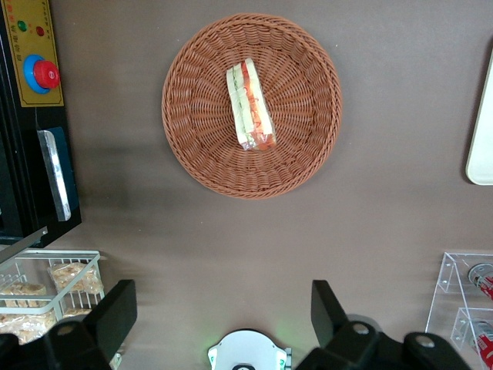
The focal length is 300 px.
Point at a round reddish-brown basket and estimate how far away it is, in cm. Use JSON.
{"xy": [192, 139], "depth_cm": 54.1}
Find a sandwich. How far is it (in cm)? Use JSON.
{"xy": [249, 105], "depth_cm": 43.8}
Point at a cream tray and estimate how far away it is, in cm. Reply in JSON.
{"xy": [481, 146], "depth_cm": 52.2}
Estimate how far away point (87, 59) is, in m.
0.523
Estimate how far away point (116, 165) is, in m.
0.586
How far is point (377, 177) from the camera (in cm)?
55.9
